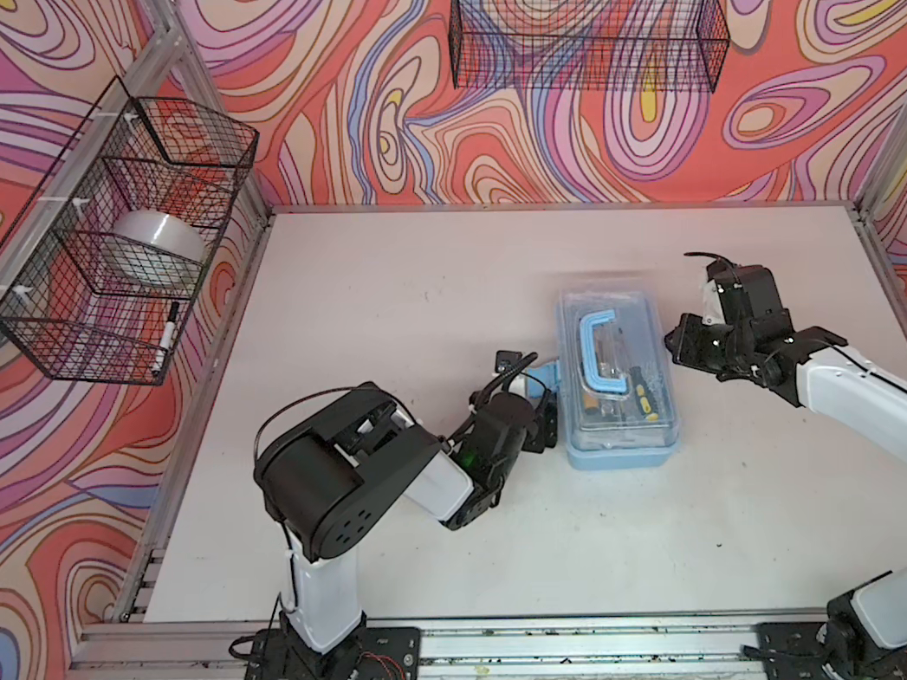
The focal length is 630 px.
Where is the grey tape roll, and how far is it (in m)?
(160, 247), 0.726 m
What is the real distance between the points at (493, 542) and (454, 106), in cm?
71.0
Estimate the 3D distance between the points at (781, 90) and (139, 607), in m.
1.226
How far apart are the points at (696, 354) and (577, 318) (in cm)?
18.4
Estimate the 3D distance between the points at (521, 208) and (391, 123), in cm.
30.0
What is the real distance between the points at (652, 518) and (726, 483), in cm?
11.7
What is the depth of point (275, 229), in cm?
123.2
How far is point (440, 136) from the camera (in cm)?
116.3
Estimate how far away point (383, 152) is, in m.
1.182
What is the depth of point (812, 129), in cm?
116.6
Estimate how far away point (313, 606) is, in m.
0.577
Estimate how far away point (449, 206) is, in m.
1.273
